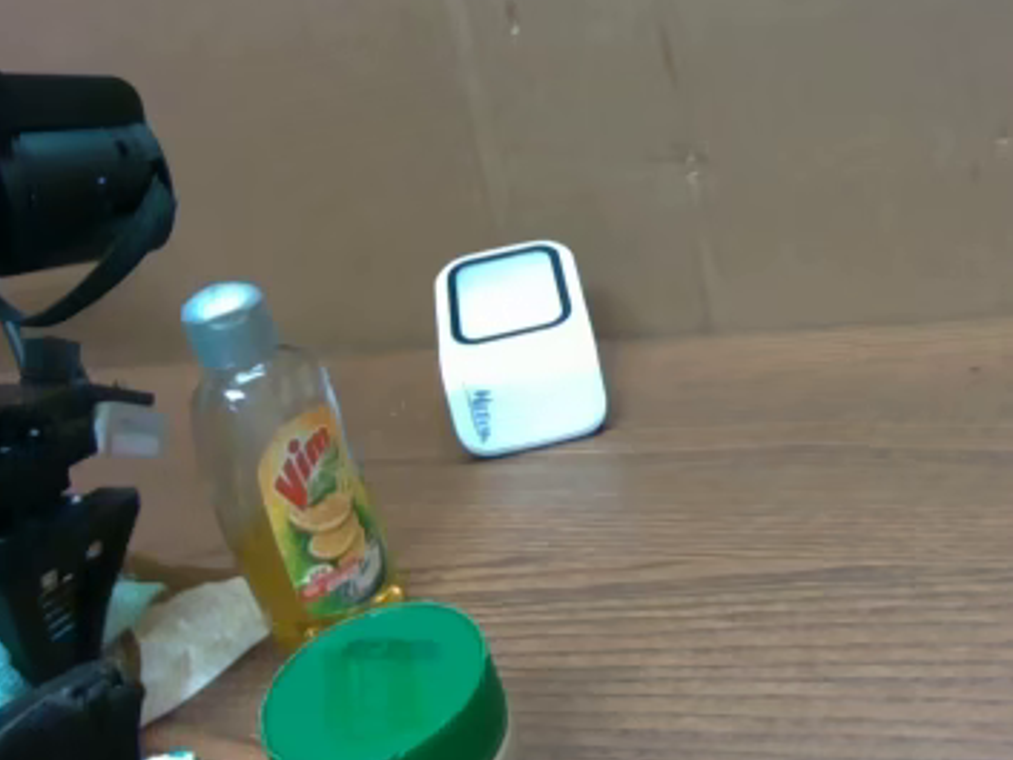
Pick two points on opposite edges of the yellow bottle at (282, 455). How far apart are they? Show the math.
Actual size: about 5.5 cm
Opposite edges: (210, 481), (342, 434)
Apparent size = sqrt((342 - 210)^2 + (481 - 434)^2) = 140 px
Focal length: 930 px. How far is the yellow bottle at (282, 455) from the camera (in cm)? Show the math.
Distance from the camera = focal length * actual size / apparent size = 930 * 5.5 / 140 = 36.5 cm
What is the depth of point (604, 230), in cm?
64.6
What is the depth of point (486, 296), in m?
0.567
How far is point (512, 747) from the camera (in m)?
0.273
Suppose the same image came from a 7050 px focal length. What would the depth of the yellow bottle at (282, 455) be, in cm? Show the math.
Distance from the camera = focal length * actual size / apparent size = 7050 * 5.5 / 140 = 277.0 cm
